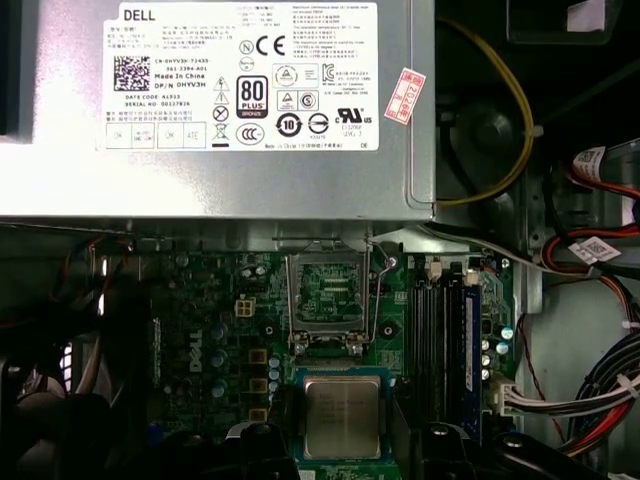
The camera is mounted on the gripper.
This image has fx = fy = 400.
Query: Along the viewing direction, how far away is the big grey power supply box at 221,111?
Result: About 11.1 cm
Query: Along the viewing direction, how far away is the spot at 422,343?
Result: About 24.5 cm
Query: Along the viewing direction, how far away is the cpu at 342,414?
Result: About 15.0 cm
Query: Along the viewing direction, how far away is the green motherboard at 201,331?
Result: About 25.0 cm
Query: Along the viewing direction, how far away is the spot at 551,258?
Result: About 22.9 cm
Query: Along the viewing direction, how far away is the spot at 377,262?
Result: About 25.1 cm
